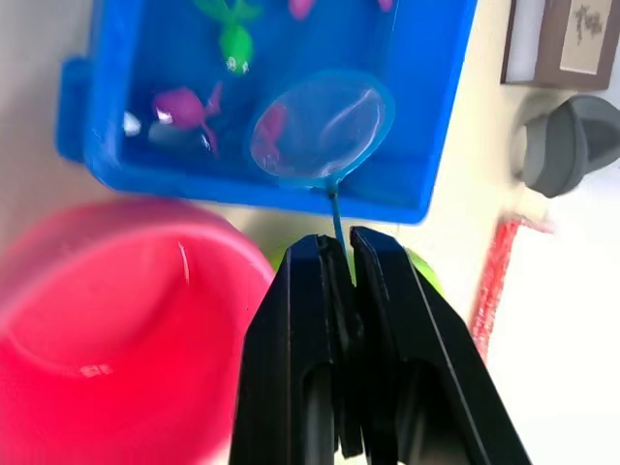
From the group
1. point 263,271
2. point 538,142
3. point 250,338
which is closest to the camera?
point 250,338

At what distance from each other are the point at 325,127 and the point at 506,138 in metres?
0.308

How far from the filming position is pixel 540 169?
0.419 metres

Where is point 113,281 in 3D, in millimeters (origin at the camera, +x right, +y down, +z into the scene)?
(-96, 25, 184)

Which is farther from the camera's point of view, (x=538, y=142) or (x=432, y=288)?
(x=538, y=142)

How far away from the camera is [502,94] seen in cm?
37.8

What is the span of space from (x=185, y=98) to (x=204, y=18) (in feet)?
0.130

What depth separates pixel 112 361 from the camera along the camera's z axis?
0.188 m

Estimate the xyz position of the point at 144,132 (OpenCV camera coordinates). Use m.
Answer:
(-0.075, -0.044, 0.171)

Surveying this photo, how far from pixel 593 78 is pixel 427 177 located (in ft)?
1.060

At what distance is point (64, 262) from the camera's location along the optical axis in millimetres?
104

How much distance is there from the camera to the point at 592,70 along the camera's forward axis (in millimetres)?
400

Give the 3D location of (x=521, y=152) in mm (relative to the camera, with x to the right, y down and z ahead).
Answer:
(243, -88, 433)

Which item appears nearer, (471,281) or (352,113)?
(352,113)

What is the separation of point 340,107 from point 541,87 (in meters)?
0.357

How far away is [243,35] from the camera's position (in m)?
0.184

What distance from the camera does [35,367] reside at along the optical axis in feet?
0.541

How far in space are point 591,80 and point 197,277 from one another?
1.497 feet

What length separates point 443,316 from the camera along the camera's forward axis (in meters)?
0.062

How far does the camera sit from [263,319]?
64 millimetres

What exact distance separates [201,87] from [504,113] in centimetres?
33.2

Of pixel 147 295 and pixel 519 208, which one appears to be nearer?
pixel 147 295

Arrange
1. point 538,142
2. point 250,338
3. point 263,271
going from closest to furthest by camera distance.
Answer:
point 250,338, point 263,271, point 538,142
